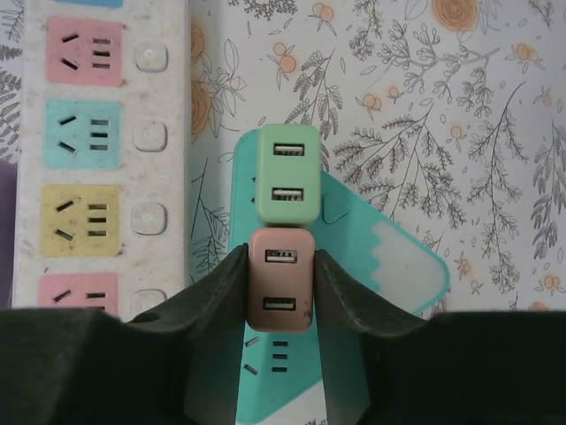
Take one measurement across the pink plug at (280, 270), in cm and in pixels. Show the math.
Physical size ≈ 4.0 cm
Edge pixels: (279, 331), (282, 227)
Size in the image = √((282 - 279)² + (331 - 227)²) = 104 px
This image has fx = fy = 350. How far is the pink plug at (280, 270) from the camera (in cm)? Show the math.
Depth = focal length × physical size / size in the image = 350 × 4.0 / 104 = 13.5 cm
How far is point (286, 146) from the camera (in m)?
0.138
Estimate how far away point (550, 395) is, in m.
0.030
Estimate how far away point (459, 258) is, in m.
0.241
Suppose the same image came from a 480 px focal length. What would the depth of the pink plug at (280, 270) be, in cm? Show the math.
Depth = focal length × physical size / size in the image = 480 × 4.0 / 104 = 18.5 cm
